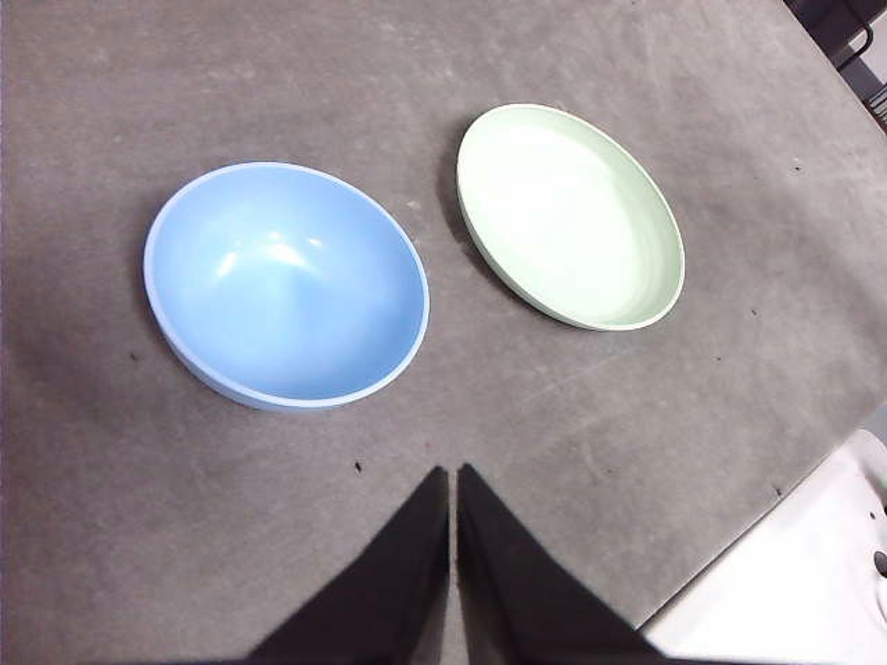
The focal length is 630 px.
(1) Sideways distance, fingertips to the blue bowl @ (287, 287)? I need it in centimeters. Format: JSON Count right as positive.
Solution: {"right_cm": -9.4}
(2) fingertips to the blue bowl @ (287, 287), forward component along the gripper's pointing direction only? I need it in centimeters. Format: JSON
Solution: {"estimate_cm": 23.5}
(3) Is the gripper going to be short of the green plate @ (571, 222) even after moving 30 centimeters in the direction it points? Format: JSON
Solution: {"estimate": true}
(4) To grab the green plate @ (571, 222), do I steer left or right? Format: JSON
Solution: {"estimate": "right"}
